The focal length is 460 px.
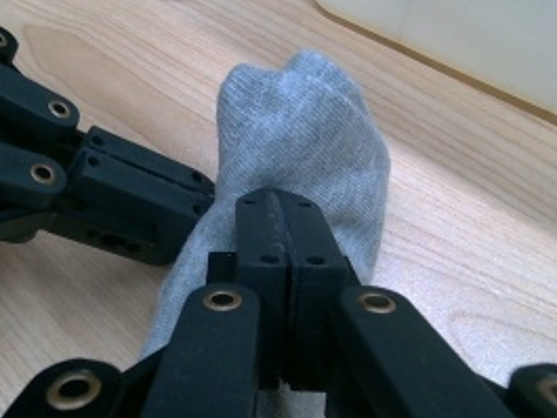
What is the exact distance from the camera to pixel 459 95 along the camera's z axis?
0.565 ft

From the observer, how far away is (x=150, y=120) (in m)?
0.163

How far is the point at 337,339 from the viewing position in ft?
0.222

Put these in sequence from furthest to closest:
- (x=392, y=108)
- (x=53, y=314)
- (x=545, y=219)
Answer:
1. (x=392, y=108)
2. (x=545, y=219)
3. (x=53, y=314)

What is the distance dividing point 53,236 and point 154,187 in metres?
0.051

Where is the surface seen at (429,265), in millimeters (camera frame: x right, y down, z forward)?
(43, 16, 134)

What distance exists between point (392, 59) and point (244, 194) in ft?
0.382

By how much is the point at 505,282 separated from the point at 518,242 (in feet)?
0.047

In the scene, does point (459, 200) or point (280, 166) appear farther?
point (459, 200)

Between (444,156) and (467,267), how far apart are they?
0.041 meters

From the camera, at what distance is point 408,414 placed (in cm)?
4.8

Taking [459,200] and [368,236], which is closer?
[368,236]

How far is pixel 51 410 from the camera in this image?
48 mm

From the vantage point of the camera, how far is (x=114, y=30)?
192 millimetres

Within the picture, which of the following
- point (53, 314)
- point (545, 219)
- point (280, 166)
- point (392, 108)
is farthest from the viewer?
point (392, 108)

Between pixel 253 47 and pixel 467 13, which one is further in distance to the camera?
pixel 253 47

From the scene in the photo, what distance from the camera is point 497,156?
0.157 metres

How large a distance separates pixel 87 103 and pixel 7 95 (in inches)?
3.03

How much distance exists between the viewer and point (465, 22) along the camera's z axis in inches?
6.17

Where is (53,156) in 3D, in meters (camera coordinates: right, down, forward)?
(-0.053, -0.012, 0.103)

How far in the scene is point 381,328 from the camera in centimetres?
6.1

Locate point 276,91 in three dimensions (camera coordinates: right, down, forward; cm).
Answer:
(-0.1, -2.2, 8.7)

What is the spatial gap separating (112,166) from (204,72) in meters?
0.088
